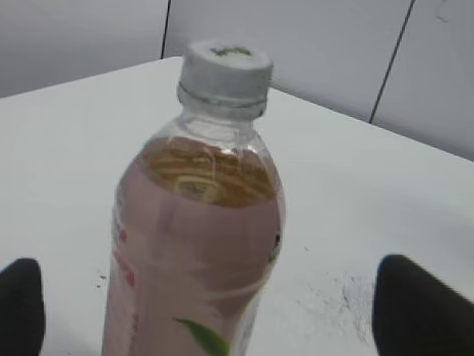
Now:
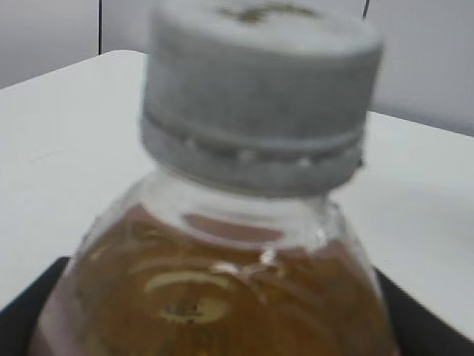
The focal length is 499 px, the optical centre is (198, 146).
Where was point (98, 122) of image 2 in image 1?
[155, 112]
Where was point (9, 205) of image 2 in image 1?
[83, 164]
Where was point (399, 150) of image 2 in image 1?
[407, 165]
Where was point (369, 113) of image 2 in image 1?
[390, 133]
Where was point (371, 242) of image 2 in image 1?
[358, 229]
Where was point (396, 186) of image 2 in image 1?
[394, 193]
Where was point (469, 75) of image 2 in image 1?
out of view
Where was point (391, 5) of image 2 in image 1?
[420, 41]
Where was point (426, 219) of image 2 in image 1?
[412, 220]
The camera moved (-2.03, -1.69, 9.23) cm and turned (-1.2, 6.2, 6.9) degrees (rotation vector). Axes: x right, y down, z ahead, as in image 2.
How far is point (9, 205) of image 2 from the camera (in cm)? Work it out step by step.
In image 1: (83, 164)
Lens distortion: small
With the camera's turn undone = (83, 164) rotated by (1.2, -6.2, -6.9) degrees = (27, 171)
Disparity in y = 171 - 205 = -34 px
Pixels from centre = 171 - 146 = 25 px
Depth = (focal length * move down - pixels from centre * move ahead) / disparity = (499 * (-1.69) - 25 * 9.23) / (-34) = (-843.31 - 230.75) / (-34) = -1074.06 / (-34) = 31.6 cm
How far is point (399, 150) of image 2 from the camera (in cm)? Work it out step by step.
In image 1: (407, 165)
Lens distortion: small
With the camera's turn undone = (407, 165) rotated by (1.2, -6.2, -6.9) degrees = (346, 133)
Disparity in x = 346 - 399 = -53 px
Pixels from centre = 346 - 198 = 148 px
Depth = (focal length * move right - pixels from centre * move ahead) / disparity = (499 * (-2.03) - 148 * 9.23) / (-53) = (-1012.97 - 1366.04) / (-53) = -2379.01 / (-53) = 44.9 cm
